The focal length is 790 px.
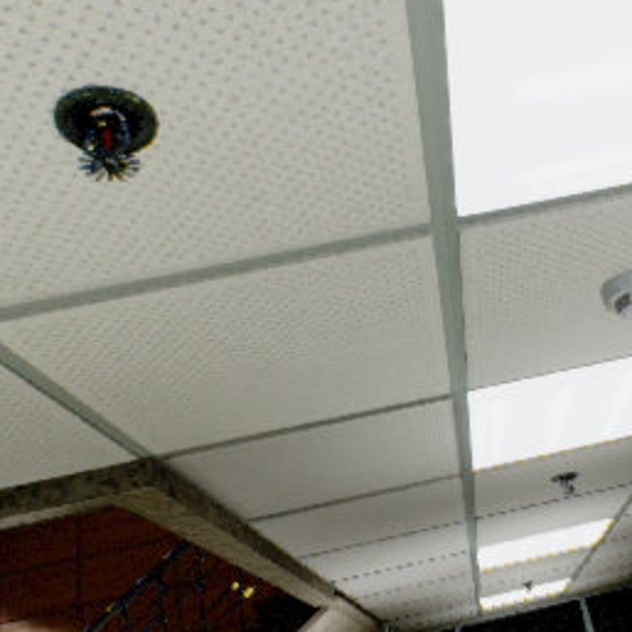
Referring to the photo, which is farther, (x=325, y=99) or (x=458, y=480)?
(x=458, y=480)

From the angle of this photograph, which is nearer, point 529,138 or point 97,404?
point 529,138

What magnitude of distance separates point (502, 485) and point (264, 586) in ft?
17.0

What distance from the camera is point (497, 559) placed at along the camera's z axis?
5.68m

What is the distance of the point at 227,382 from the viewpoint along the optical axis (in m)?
2.18

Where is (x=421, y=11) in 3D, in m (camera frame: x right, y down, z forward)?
(0.16, -0.44, 1.15)

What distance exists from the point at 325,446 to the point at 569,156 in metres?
1.58

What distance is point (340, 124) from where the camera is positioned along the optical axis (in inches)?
52.3

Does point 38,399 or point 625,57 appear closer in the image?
point 625,57

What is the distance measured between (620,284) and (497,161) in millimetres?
654

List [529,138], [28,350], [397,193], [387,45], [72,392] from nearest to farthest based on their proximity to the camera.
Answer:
[387,45] < [529,138] < [397,193] < [28,350] < [72,392]

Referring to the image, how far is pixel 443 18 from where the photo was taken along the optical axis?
1.16 meters

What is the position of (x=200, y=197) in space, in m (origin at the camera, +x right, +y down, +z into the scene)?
(-0.19, -0.21, 1.47)

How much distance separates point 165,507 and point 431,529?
197cm

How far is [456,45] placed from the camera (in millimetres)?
1194

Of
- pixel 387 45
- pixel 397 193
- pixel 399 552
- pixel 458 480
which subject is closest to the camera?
pixel 387 45

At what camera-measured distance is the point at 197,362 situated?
205 centimetres

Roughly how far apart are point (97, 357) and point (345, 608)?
4504mm

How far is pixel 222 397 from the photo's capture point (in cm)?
226

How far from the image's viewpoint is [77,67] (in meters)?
1.18

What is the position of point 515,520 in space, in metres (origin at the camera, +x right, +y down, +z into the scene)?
(1.20, 1.21, 4.49)

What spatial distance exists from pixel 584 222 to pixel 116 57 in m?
1.01

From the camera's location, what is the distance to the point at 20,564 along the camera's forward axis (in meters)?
8.95
